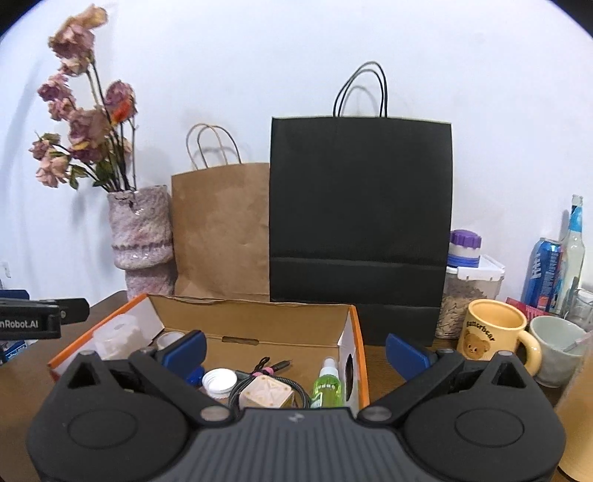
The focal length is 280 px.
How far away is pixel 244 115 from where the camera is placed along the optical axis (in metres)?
0.444

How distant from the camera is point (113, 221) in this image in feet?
1.375

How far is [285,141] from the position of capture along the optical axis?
0.348 m

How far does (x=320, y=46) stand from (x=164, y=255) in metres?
0.485

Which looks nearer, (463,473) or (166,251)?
(463,473)

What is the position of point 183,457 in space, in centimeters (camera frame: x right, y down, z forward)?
(-2.2, 3.6, 4.0)

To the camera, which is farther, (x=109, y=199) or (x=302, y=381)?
(x=109, y=199)

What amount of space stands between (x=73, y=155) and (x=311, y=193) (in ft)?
1.316

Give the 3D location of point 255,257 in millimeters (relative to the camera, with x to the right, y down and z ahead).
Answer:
(-68, -16, 443)

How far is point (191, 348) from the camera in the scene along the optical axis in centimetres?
11.2

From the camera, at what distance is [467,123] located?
37.1 cm

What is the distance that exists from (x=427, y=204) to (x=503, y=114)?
0.964 ft

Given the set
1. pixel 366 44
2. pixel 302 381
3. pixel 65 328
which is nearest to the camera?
pixel 302 381

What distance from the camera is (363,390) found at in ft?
0.675

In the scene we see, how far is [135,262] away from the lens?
0.438 meters

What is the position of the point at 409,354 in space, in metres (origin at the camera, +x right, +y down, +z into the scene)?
(0.048, 0.037, 0.107)

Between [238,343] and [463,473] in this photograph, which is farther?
[238,343]

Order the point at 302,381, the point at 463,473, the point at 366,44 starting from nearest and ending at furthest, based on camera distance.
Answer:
the point at 463,473 < the point at 302,381 < the point at 366,44

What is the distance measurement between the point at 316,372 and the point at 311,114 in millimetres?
408

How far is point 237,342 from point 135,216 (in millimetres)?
283

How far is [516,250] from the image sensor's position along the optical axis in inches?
16.38

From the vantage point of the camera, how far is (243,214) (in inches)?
17.10

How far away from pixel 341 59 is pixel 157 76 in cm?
39.6
